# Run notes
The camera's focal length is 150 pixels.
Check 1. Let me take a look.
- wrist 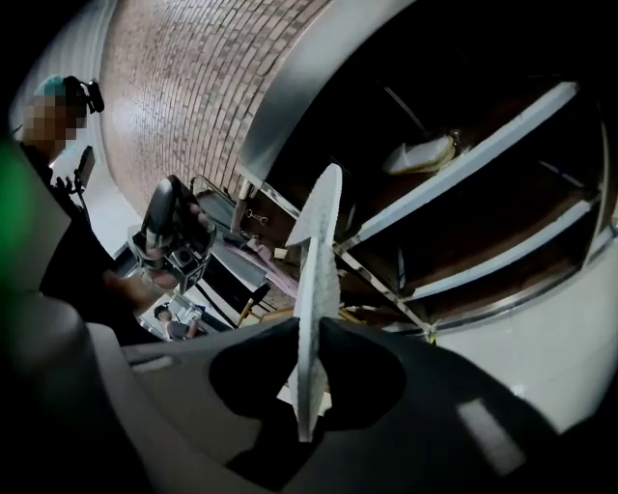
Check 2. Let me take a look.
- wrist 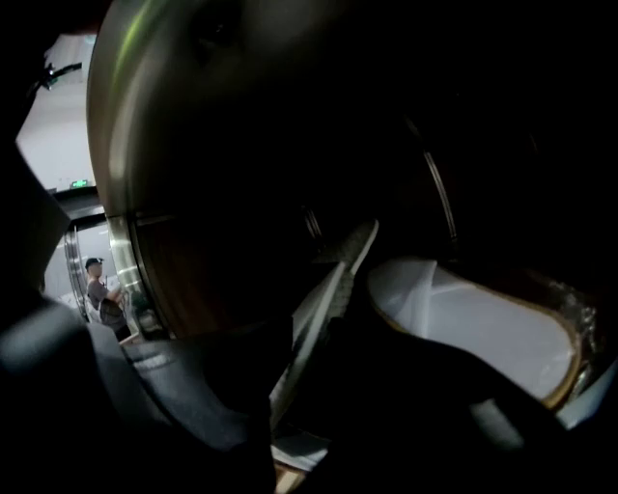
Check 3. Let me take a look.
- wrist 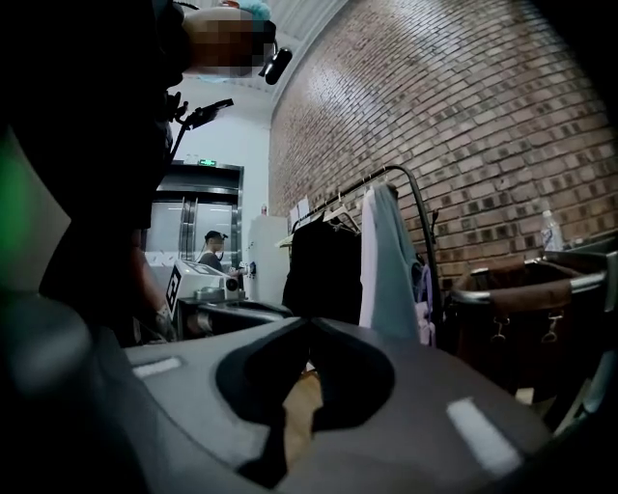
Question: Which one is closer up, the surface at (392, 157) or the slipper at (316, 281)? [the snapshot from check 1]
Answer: the slipper at (316, 281)

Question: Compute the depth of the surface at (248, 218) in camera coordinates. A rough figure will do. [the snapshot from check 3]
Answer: about 252 cm

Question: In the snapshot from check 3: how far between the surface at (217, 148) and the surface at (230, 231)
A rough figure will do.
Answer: about 176 cm

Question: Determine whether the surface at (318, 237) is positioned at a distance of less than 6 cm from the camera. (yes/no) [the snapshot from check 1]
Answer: no

